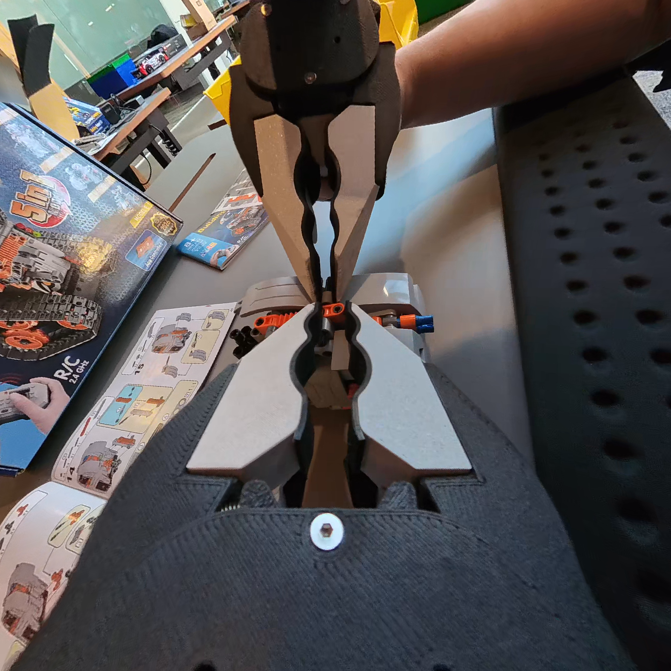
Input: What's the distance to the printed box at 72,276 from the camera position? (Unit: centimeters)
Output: 29 cm
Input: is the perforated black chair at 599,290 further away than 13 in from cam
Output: no
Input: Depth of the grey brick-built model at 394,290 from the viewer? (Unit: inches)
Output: 6 in
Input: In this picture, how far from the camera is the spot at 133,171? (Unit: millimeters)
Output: 1896 mm
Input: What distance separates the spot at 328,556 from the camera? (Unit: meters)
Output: 0.05 m
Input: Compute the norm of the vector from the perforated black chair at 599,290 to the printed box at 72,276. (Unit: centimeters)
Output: 43 cm
